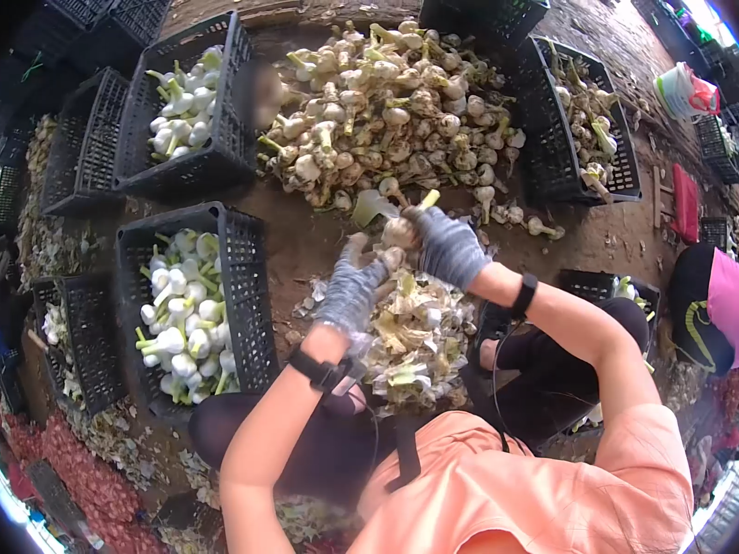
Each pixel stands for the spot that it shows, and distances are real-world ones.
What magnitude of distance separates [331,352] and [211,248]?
1.341 ft

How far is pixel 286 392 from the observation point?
27.5 cm

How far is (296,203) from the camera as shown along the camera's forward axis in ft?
2.210

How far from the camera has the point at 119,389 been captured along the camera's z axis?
67.6 centimetres

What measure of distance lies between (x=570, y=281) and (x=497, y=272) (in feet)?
1.751

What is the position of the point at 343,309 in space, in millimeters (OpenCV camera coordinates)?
(-29, 35, 308)

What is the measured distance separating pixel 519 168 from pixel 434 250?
1.761ft

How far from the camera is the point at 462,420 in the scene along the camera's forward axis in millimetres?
399

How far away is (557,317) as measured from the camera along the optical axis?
28.8cm

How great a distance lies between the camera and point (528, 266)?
0.703 metres

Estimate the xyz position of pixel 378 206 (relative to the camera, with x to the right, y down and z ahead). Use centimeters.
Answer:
(2.0, -15.9, 62.5)

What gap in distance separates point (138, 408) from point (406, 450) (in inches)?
40.55

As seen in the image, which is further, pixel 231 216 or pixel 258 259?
pixel 258 259

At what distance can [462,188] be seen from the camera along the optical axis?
2.294 feet

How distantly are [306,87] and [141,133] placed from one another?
467 millimetres

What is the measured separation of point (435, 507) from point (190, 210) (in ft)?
1.893

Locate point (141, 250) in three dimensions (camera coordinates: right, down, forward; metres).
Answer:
(-0.557, -0.068, 0.527)

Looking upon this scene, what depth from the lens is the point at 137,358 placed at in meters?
0.474

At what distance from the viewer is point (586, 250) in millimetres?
739
